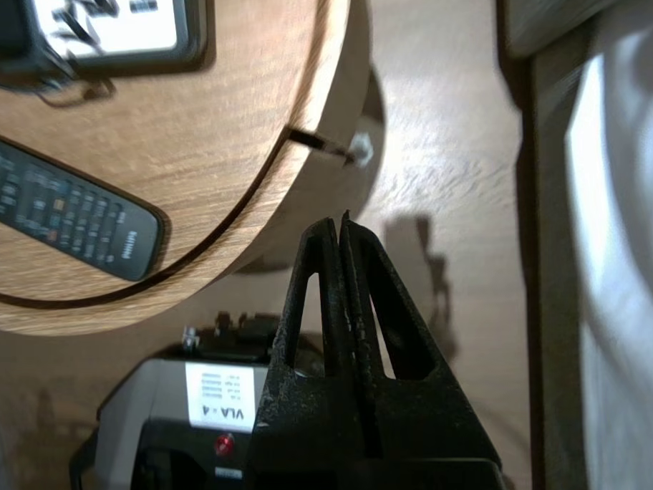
[request] Measure how far pixel (240, 145) and pixel (572, 466) are from each other. (Unit: cm)
[reply] approx. 57.0 centimetres
[request] What's the range from the camera to pixel (572, 466)? (Unit: cm)
[reply] approx. 57.8 centimetres
[request] Say which is more distant from the camera: pixel (240, 145) or pixel (422, 39).
[reply] pixel (422, 39)
[request] Does pixel (259, 306) sit beyond the 200 centimetres mark from the camera? Return a boolean.
[reply] false
[request] dist pixel (210, 375) to pixel (259, 306)? (Unit: cm)
[reply] approx. 26.6 centimetres
[request] Range to pixel (210, 375)? (Unit: cm)
[reply] approx. 64.7 centimetres
[request] Distance of pixel (486, 228) from the lens? (Unit: cm)
[reply] approx. 80.9 centimetres
[request] What's the depth of pixel (593, 81) in this frame? (Unit: cm)
[reply] approx. 44.8 centimetres
